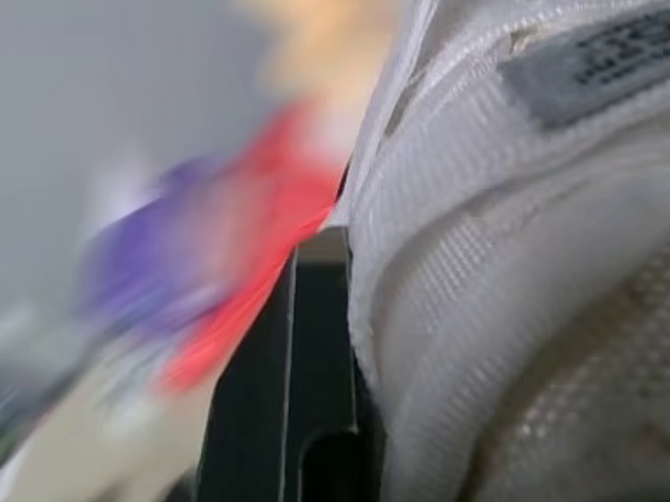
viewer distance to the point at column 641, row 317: 5.7 cm
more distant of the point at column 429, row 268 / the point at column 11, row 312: The point at column 11, row 312
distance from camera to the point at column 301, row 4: 36.0 cm
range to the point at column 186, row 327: 42.8 cm
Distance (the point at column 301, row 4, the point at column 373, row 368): 33.3 cm
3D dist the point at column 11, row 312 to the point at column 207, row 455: 90.2 cm
